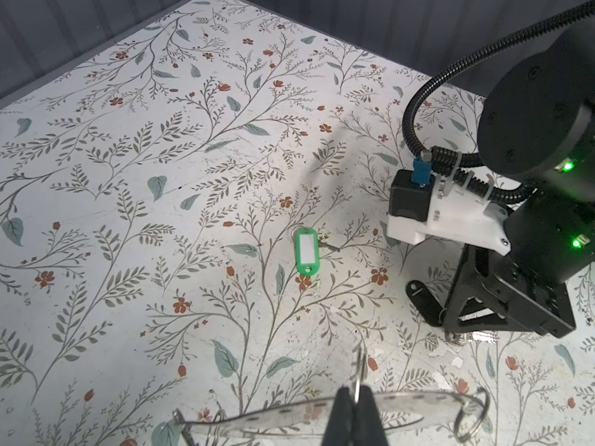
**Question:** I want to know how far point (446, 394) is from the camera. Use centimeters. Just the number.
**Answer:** 25.5

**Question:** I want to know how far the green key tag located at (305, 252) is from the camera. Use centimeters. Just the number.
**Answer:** 32.8

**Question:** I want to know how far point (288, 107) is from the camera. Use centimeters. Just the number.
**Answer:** 45.3

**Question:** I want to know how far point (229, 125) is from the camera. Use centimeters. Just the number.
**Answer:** 43.0

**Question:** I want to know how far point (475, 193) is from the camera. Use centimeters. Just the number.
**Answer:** 22.1

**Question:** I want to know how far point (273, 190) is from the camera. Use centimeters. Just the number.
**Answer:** 37.5

